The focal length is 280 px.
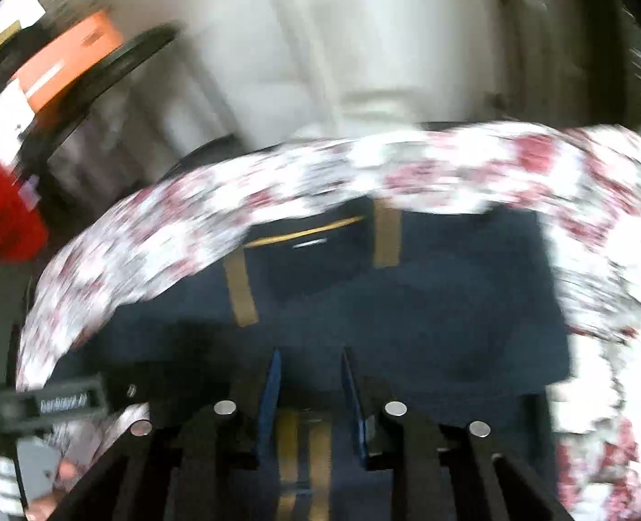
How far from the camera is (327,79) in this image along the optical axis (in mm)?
450

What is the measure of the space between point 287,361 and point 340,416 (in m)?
0.060

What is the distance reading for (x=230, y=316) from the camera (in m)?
0.250

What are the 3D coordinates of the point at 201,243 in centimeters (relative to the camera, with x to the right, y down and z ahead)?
(-14.8, -2.3, 33.0)

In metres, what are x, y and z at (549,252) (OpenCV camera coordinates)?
(0.182, -0.011, 0.169)

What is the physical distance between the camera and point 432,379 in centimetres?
16.2

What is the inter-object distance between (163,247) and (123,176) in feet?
2.938

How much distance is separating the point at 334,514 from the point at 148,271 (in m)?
0.367

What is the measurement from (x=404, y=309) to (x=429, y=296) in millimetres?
21

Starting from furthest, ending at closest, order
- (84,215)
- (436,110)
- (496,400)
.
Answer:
(84,215) > (436,110) > (496,400)

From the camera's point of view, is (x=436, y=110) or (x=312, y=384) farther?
(x=436, y=110)

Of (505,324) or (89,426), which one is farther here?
(89,426)

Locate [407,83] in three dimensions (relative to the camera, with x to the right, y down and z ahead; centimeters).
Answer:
(21.6, -44.2, 57.4)

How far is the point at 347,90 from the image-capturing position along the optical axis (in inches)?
24.55

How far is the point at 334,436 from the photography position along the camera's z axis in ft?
0.532

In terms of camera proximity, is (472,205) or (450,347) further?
(472,205)

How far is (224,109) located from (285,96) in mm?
202

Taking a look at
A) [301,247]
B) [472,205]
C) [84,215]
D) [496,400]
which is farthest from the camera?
[84,215]

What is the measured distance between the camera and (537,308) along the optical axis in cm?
15.3

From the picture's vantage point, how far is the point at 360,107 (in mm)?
655

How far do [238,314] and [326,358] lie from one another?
97mm

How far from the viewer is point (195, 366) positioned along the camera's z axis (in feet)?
0.737

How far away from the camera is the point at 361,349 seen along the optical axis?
0.628 ft
